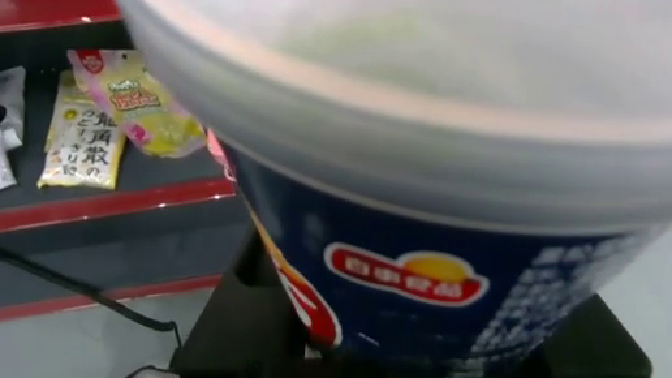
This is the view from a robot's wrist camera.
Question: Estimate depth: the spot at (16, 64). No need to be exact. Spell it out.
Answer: Eight hundred thirty millimetres.

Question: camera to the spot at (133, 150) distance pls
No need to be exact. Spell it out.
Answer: Seven hundred seventy-nine millimetres.

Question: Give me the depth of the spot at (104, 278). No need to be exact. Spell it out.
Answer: One thousand ninety-eight millimetres.

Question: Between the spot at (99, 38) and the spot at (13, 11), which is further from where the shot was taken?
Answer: The spot at (99, 38).

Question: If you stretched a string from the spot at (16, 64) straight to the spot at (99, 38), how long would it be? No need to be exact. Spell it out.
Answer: One hundred eighty-one millimetres.

